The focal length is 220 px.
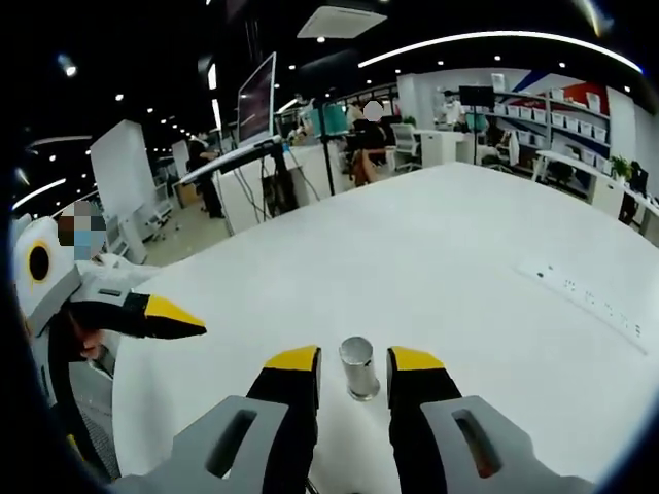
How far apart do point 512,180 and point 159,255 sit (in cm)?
350.6

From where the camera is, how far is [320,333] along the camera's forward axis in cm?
20.4

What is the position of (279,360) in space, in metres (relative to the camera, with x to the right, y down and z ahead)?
(-0.030, 0.051, 0.090)

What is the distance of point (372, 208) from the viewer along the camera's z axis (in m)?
0.450

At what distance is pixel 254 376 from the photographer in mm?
166

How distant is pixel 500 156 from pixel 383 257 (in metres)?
4.355

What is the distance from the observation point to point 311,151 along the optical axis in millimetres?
1839

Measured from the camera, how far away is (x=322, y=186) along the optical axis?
202.1 cm

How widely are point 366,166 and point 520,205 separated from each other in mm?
1781

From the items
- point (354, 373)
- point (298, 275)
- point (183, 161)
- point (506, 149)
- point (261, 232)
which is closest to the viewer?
point (354, 373)

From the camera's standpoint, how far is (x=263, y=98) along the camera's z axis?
43.3 cm

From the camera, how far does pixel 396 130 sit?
3257mm

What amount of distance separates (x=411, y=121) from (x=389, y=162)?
218.2 cm

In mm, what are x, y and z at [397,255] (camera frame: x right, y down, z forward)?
(76, 6, 296)

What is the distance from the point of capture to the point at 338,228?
1.280 ft

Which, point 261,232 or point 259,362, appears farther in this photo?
point 261,232

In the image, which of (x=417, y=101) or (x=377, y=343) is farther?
(x=417, y=101)
